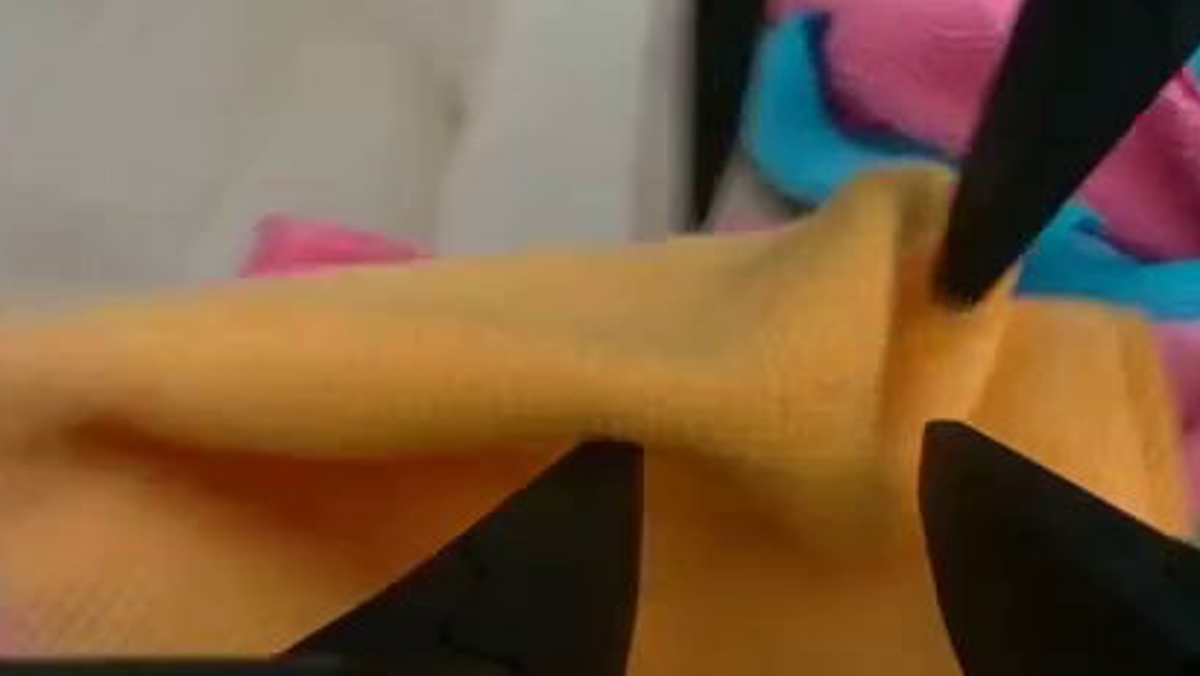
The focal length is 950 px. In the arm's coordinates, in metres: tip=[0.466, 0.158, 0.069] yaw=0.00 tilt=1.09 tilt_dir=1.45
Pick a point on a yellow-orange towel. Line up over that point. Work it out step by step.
Yellow-orange towel: pixel (867, 247)
Going straight down, the gripper lands at: (797, 457)
Offset right in the picture ≈ 0.007 m
Offset up in the picture ≈ 0.024 m
Picture right, in the arm's axes = (cos(yaw), sin(yaw)) = (cos(0.00), sin(0.00)) = (1.000, 0.000)
Picture up, in the arm's axes = (-sin(yaw), cos(yaw)) = (0.000, 1.000)
Move = offset right · picture right + offset up · picture up = 0.007 · (1.000, 0.000) + 0.024 · (0.000, 1.000) = (0.007, 0.024) m
Target = tip + move = (0.466, 0.158) + (0.007, 0.024) = (0.473, 0.182) m
Distance to move = √(0.007² + 0.024²) = 0.025 m
Lined up to begin with (within 0.02 m)? 0.025 ≥ 0.02, so no
